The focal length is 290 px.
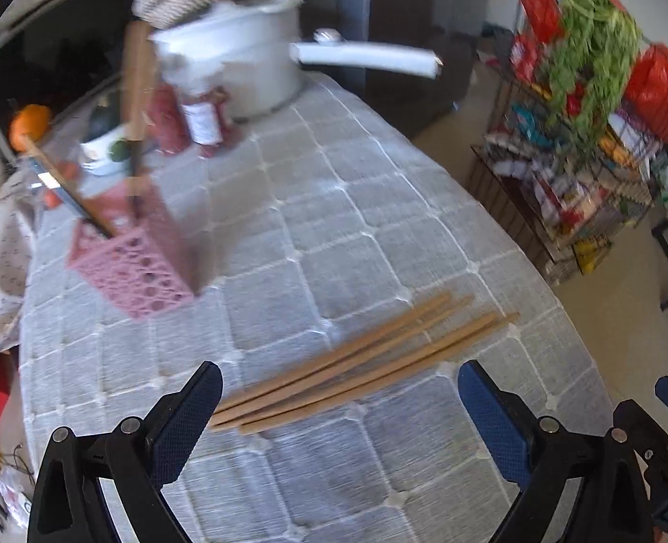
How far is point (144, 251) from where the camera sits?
16.9 centimetres

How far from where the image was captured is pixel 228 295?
0.238 meters

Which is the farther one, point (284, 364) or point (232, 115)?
point (232, 115)

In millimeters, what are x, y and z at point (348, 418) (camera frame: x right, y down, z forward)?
(10, 101, 182)

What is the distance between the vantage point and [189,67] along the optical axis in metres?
0.276

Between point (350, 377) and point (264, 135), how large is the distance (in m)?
0.330

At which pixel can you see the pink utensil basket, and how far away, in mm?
(139, 268), 178 mm

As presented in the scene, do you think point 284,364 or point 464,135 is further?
point 464,135

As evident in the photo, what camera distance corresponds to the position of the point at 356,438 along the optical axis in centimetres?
17.4

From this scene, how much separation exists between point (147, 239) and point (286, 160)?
0.212m

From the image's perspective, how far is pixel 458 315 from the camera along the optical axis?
0.721 feet

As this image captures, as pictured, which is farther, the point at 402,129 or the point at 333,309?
the point at 402,129

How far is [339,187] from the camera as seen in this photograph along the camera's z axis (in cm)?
30.4

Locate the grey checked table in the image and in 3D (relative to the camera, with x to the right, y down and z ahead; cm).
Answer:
[342, 221], at (0.8, -4.8, 27.8)

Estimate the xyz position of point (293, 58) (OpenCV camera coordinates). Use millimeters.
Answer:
(-62, -317, 343)

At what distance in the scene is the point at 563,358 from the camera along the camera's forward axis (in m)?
0.188

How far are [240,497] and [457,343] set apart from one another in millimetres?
200

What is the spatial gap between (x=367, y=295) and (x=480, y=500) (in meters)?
0.188

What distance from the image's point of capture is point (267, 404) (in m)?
0.188
